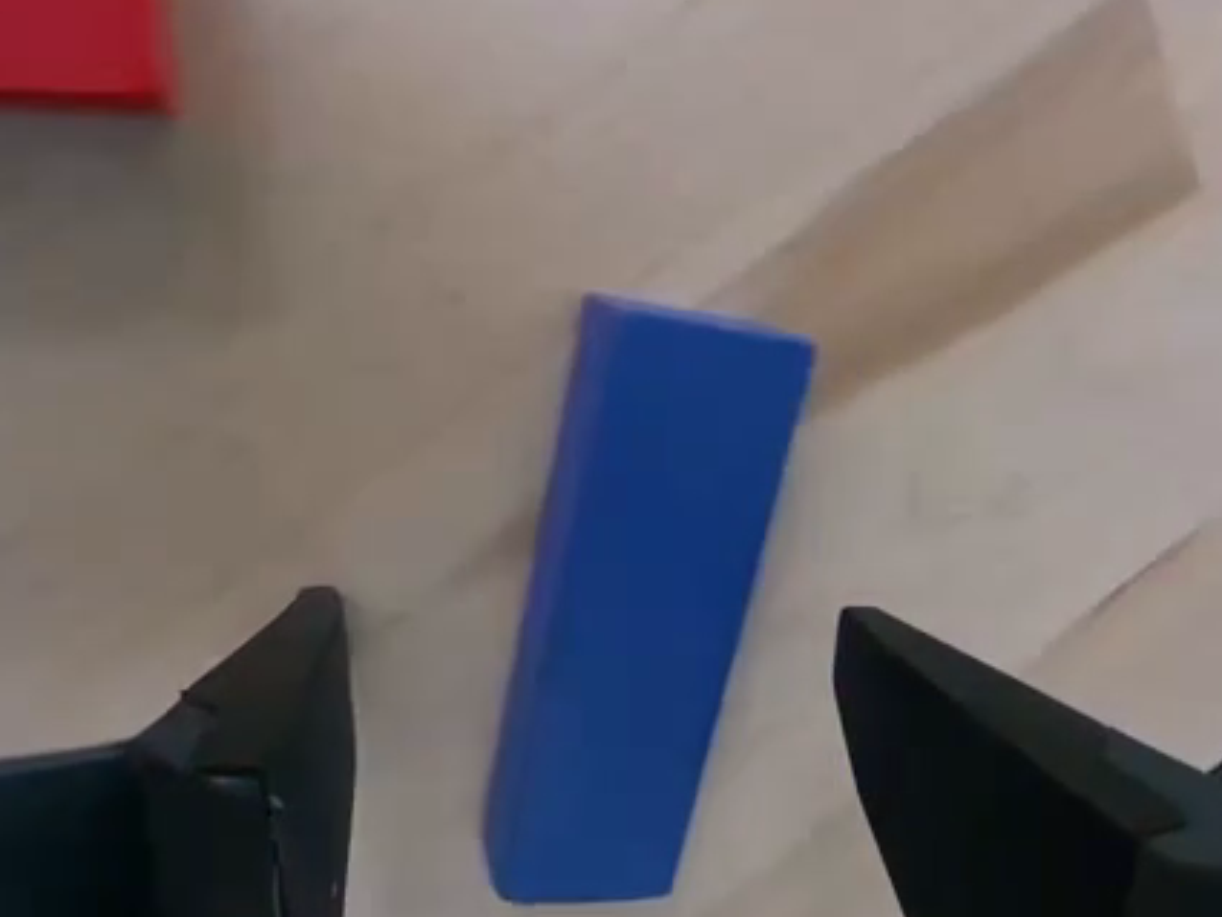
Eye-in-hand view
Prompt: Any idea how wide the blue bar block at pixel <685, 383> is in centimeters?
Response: Just about 2.7 centimeters.

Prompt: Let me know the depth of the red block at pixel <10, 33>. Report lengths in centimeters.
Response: I'd estimate 8.6 centimeters.

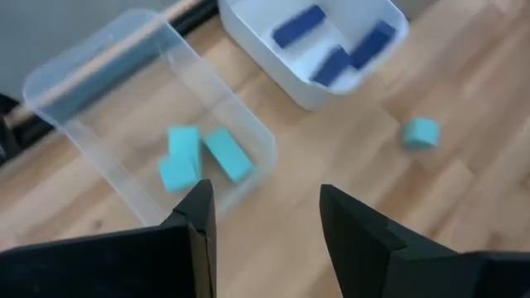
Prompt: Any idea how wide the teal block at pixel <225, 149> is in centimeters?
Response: Just about 2.8 centimeters.

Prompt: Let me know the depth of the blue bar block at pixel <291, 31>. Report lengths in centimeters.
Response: I'd estimate 34.6 centimeters.

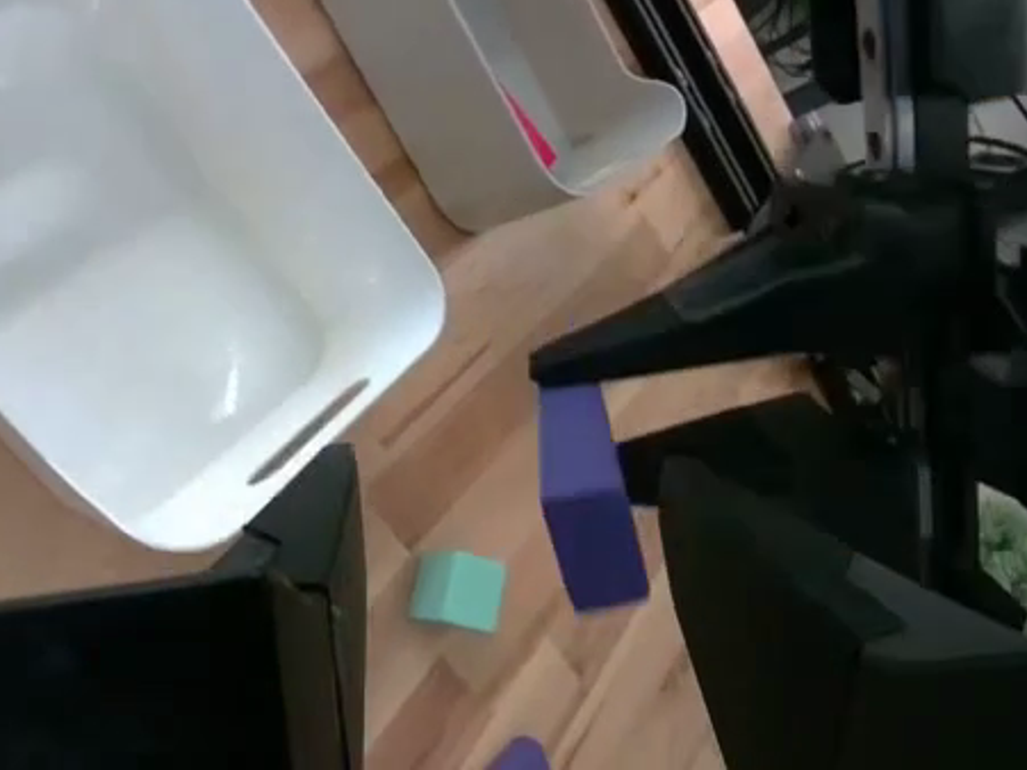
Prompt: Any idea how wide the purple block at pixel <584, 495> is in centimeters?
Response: Just about 1.9 centimeters.

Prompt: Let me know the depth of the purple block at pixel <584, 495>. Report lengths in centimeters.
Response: I'd estimate 16.8 centimeters.

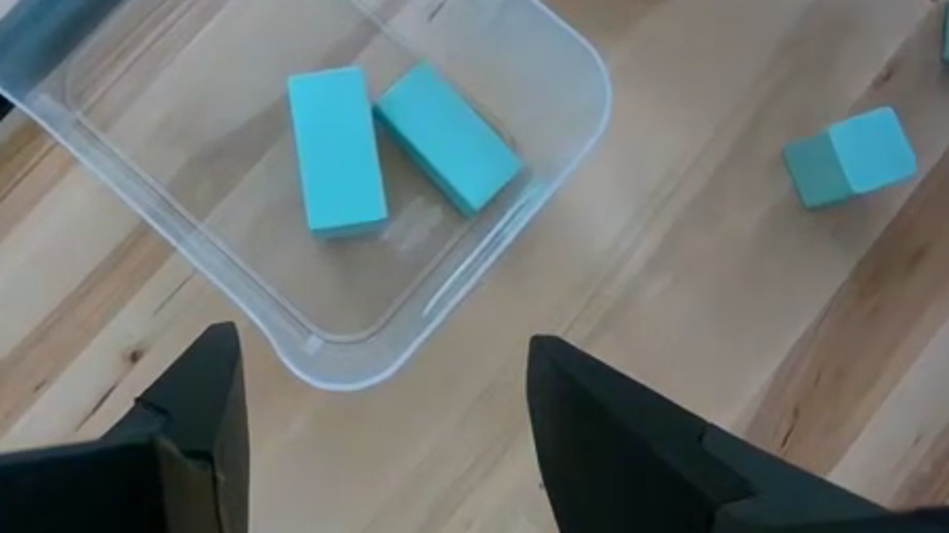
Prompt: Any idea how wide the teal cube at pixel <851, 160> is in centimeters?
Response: Just about 2.8 centimeters.

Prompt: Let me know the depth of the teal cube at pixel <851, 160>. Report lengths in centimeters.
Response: I'd estimate 26.7 centimeters.

